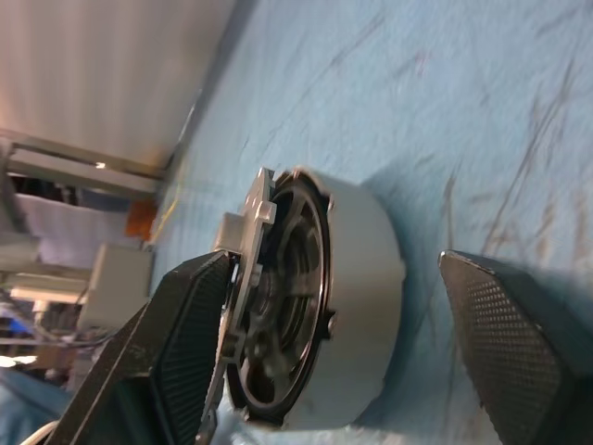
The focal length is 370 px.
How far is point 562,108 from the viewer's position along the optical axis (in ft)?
0.306

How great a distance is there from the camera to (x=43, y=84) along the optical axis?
0.706 m

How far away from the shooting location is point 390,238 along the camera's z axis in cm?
11.1

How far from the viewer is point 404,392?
116 mm

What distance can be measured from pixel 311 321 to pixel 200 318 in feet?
0.116

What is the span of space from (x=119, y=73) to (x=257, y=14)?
38.5cm

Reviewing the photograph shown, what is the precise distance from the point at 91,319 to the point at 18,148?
1.593 ft

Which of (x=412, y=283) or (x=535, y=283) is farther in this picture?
(x=412, y=283)

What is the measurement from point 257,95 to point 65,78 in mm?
548

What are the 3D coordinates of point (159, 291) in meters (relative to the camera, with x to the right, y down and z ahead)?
(-0.028, 0.014, 0.076)

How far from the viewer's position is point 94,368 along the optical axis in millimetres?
61

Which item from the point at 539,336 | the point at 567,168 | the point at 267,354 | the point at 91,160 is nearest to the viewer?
the point at 539,336

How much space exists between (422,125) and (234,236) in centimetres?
8.1

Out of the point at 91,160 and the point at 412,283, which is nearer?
the point at 412,283

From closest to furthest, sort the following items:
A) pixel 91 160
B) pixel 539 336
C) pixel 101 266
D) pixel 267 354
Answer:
pixel 539 336
pixel 267 354
pixel 101 266
pixel 91 160

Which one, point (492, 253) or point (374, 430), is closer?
point (492, 253)

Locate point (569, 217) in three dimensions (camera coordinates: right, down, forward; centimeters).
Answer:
(6.6, -0.2, 8.7)

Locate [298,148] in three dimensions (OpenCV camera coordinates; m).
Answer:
(0.004, -0.050, 0.237)

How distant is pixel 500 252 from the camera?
0.329 ft

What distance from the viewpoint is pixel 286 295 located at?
119 millimetres

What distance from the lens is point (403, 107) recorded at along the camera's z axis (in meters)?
0.150

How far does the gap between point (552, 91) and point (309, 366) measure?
0.320 ft

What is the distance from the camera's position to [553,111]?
0.312 ft
